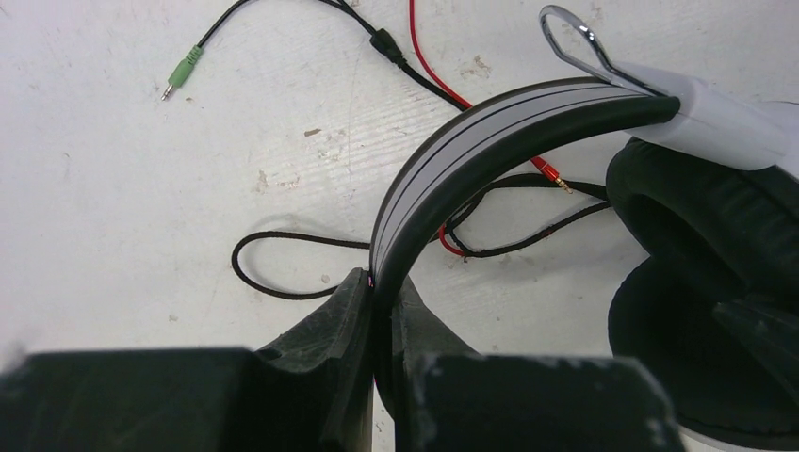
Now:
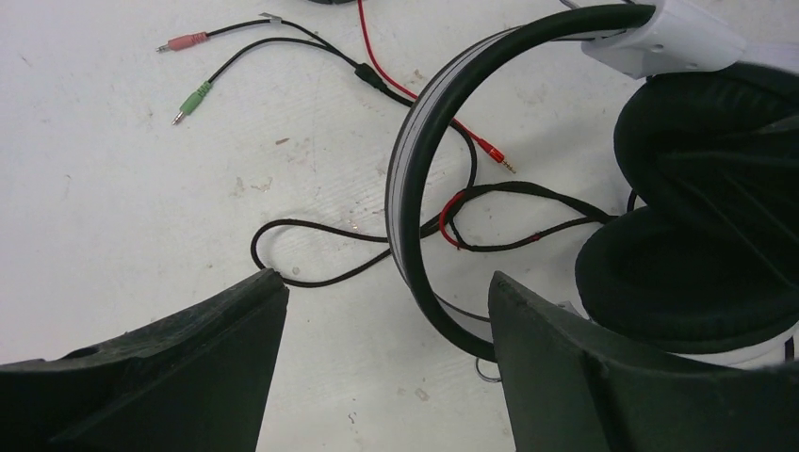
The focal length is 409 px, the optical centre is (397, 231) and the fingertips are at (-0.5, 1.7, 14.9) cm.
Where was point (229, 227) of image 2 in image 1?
[251, 226]
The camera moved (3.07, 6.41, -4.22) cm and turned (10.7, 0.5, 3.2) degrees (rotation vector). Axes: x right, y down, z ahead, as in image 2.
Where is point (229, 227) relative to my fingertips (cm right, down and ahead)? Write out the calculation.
Match in image 1: (251, 226)
Lens distortion: small
With the camera's turn undone = (251, 226) rotated by (-10.7, -0.5, -3.2) degrees = (247, 312)
Shift in y = 312 - 227 = 85 px
Pixels from centre = 312 - 231 = 81 px
Depth = (focal length * move down - pixels from centre * move ahead) / shift = (409 * 6.41 - 81 * (-4.22)) / 85 = (2621.69 - (-341.82)) / 85 = 2963.51 / 85 = 34.9 cm
Right of the camera = (x - centre x) * depth / focal length = (229 - 397) * 34.9 / 409 = -14.3 cm
Down from the camera = (y - centre y) * depth / focal length = (227 - 231) * 34.9 / 409 = -0.3 cm
From the fingertips = (right, down, depth) - fingertips = (-14.3, -0.3, 34.9) - (-0.5, 1.7, 14.9) = (-13.8, -2.0, 20.0) cm
Between the fingers? no
